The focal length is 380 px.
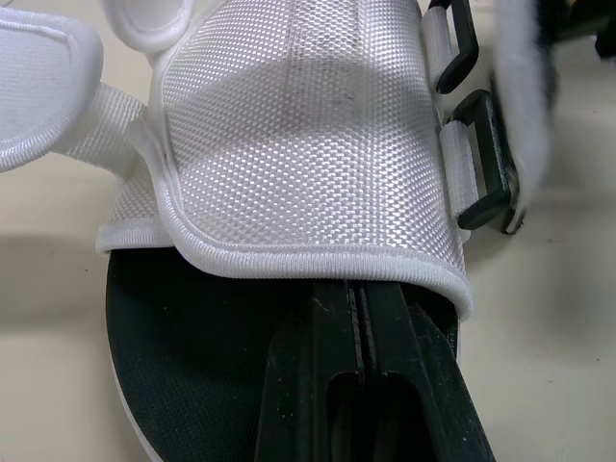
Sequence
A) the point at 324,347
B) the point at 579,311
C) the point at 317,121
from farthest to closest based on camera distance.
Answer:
the point at 579,311 → the point at 317,121 → the point at 324,347

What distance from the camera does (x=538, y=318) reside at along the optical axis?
0.11 meters

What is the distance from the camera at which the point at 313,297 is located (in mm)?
69

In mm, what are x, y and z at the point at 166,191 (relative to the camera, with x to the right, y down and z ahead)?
(-34, -10, 91)

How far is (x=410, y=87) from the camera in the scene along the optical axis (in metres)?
0.10

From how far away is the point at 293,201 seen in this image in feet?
0.25

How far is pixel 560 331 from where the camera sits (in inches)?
4.24

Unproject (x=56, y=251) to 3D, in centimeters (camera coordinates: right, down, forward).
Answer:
(-8.8, 0.7, 13.2)

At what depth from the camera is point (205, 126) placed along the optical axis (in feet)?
0.30

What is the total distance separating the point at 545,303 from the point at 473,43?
0.08 m

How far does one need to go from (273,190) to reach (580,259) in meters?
0.10

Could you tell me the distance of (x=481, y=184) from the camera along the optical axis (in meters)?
0.10

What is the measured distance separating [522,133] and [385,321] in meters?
0.07

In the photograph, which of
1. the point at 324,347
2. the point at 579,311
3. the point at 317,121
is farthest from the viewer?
the point at 579,311

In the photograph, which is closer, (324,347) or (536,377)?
(324,347)

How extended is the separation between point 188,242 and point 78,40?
6.5 cm

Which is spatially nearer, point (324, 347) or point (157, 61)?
point (324, 347)

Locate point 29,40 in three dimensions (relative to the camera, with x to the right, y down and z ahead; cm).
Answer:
(-7.1, -4.9, 9.6)

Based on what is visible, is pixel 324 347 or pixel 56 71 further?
pixel 56 71

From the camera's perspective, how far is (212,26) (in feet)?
0.35

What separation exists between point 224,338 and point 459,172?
0.07 m

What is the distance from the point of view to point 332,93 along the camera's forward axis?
88mm
